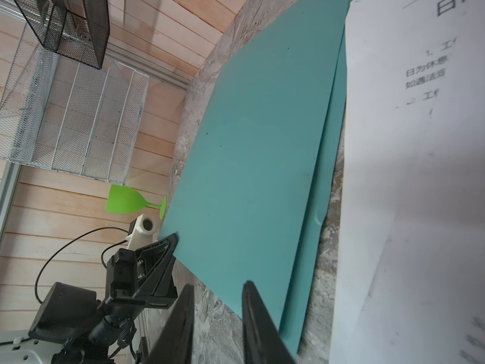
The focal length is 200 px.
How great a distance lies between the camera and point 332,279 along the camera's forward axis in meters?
0.142

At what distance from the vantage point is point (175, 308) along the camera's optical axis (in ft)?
0.243

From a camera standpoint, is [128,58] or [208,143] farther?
[128,58]

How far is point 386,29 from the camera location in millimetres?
147

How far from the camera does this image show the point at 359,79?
0.154m

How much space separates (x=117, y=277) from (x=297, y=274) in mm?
236

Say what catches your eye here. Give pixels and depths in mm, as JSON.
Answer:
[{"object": "files", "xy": [425, 189], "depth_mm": 114}, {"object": "cover", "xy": [251, 141], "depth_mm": 236}]

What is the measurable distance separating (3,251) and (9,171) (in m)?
0.222

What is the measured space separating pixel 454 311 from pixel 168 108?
2.614 ft

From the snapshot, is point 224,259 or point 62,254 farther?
point 62,254

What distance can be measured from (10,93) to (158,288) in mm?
561

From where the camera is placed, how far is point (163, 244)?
278 mm

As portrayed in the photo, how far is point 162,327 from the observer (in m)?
0.409

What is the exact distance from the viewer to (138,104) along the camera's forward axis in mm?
581

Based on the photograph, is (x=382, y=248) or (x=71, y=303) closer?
(x=382, y=248)

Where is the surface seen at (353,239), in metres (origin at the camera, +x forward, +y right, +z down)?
(0.136, 0.066, 0.033)

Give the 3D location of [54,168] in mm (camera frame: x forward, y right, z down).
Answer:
(453, -480, -31)

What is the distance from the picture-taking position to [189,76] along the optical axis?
2.351 ft
